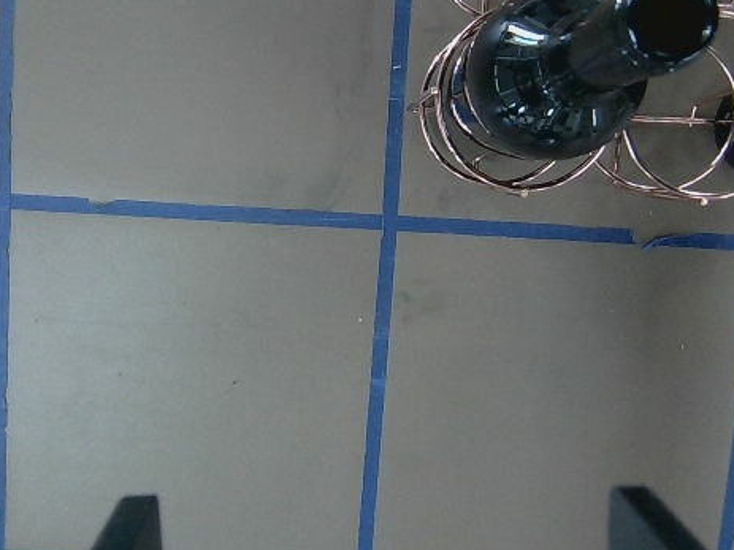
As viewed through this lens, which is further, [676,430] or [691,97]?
[676,430]

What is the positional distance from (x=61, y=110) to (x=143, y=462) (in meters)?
0.234

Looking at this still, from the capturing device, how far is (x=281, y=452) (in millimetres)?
487

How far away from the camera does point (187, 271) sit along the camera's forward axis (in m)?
0.464

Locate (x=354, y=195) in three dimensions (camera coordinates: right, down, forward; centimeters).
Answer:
(-0.8, -5.0, 46.0)

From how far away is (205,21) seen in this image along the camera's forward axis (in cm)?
43.8

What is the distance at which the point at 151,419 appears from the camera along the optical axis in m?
0.480

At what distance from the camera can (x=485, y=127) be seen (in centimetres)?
30.6

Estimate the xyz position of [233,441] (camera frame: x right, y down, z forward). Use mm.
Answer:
(-88, 109, 484)

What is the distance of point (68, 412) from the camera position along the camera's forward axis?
0.477 meters

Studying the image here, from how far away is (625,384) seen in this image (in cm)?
48.8

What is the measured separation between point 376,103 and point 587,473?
10.93 inches

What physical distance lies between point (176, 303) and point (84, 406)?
9.2cm

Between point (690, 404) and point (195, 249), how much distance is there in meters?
0.335

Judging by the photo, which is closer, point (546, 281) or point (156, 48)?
point (156, 48)

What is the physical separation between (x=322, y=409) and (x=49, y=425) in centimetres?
17.9

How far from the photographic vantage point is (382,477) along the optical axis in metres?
0.492

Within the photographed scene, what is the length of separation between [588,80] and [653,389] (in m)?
0.301

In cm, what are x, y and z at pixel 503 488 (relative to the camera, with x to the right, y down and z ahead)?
(8.9, 14.1, 49.7)

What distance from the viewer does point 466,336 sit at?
0.479m
